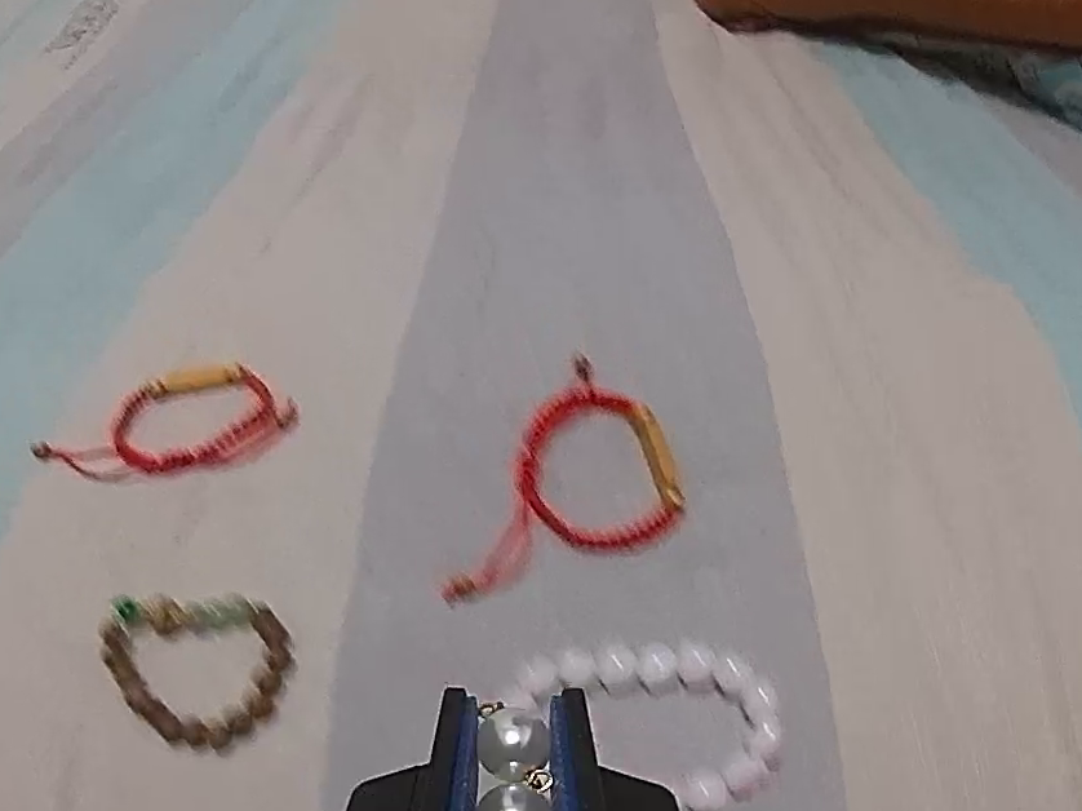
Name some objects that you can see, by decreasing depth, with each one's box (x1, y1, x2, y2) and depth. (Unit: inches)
- red braided bracelet: [32, 364, 297, 482]; 11.2 in
- red braided bracelet: [443, 355, 684, 602]; 10.1 in
- brown bead bracelet: [101, 597, 293, 750]; 9.4 in

